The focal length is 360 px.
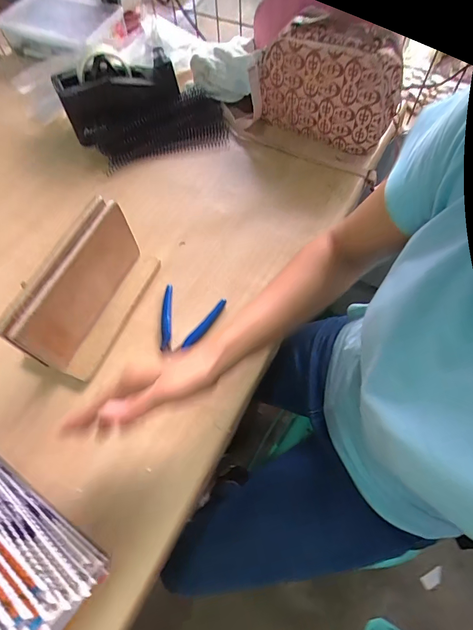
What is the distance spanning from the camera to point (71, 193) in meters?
0.620

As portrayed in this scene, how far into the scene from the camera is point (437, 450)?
250 millimetres

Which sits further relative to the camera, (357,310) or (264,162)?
(264,162)

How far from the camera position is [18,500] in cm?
32.7

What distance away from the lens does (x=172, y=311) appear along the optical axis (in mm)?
481

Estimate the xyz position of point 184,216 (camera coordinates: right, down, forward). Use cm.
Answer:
(-8.3, -15.6, 57.5)

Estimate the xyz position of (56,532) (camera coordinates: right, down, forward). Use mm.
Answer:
(-163, 197, 327)

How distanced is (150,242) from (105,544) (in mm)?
383

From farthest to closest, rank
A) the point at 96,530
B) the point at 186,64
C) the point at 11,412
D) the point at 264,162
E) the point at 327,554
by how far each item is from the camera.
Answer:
the point at 186,64 > the point at 264,162 > the point at 327,554 > the point at 11,412 > the point at 96,530

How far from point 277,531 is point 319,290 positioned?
1.221ft

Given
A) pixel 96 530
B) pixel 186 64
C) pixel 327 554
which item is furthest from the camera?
pixel 186 64

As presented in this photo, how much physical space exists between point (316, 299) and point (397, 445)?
0.178m

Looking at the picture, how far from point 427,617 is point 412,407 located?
1.234m

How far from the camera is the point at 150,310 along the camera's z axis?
489 millimetres

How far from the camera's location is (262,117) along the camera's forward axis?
0.669 m

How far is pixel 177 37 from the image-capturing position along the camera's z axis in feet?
2.535

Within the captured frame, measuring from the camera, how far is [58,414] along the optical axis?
43.1 centimetres

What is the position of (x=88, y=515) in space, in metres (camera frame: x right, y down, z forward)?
(-0.154, 0.209, 0.376)

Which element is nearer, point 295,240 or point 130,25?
point 295,240

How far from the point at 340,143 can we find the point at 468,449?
57.3 cm

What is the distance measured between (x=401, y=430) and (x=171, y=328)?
11.59 inches

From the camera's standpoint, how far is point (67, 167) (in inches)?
24.82

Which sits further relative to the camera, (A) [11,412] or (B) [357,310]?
(B) [357,310]
